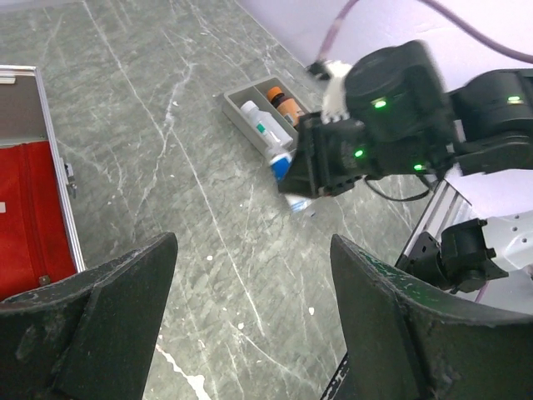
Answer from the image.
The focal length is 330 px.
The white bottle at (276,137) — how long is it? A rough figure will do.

0.10 m.

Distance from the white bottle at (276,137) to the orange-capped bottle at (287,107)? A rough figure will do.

0.08 m.

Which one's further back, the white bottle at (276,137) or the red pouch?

The white bottle.

